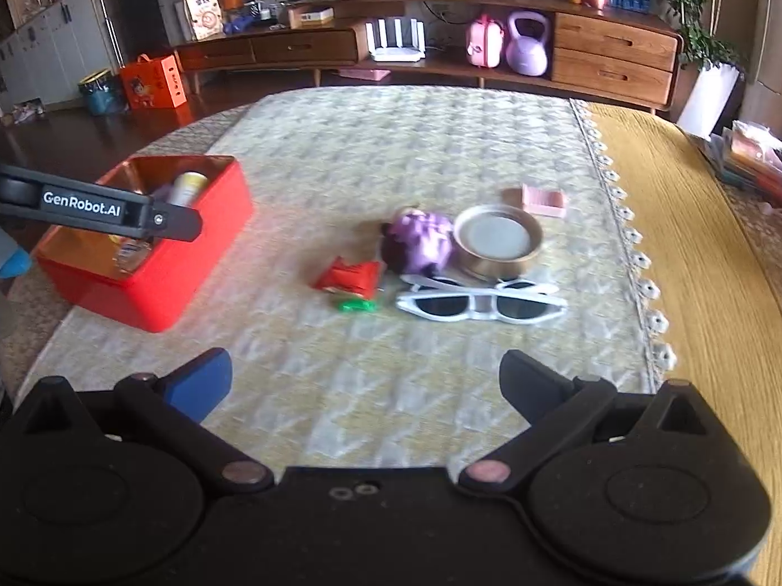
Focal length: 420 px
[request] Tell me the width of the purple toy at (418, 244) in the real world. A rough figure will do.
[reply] 5 cm
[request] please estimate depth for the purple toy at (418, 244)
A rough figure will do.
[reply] 30 cm
